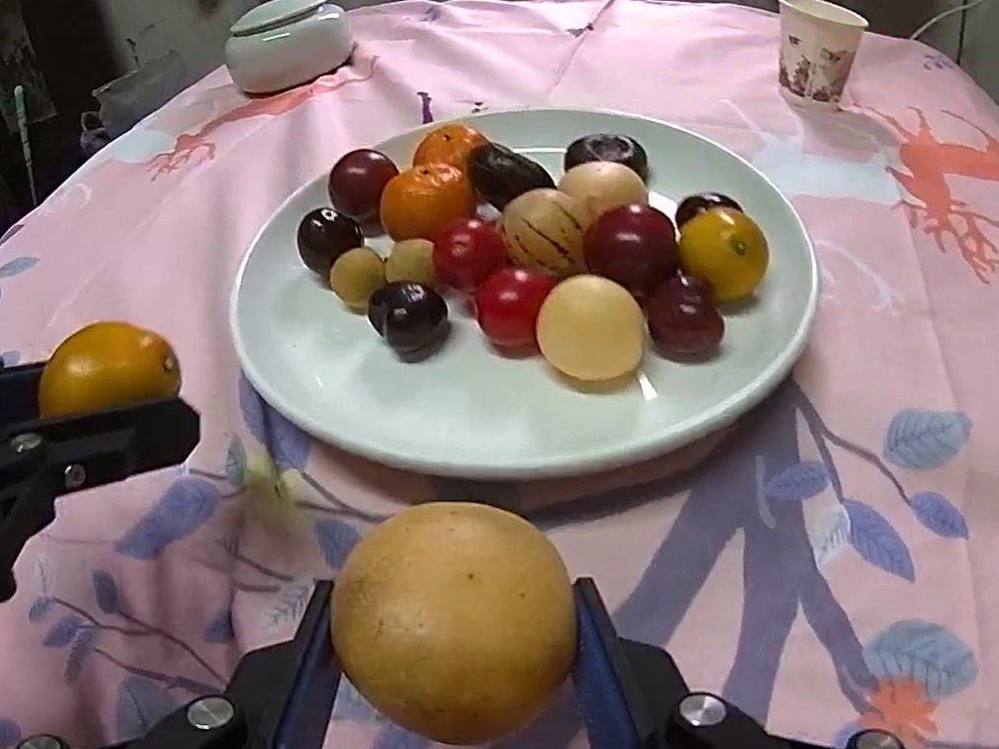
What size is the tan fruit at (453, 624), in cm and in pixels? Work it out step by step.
True span ≈ 4.3 cm
Edges: (332, 624), (576, 624)
Span in the image = 576 - 332 = 244 px
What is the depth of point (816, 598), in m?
0.164
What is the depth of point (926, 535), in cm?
16.6
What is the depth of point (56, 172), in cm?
135.5
